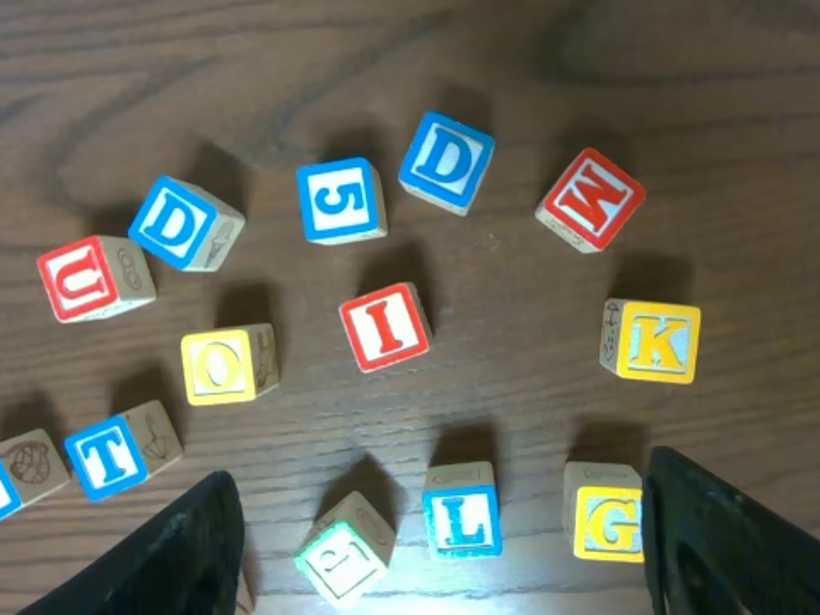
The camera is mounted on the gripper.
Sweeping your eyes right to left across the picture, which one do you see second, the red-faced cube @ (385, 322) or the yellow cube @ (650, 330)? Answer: The red-faced cube
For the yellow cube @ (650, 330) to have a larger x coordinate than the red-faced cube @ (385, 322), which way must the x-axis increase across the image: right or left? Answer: Right
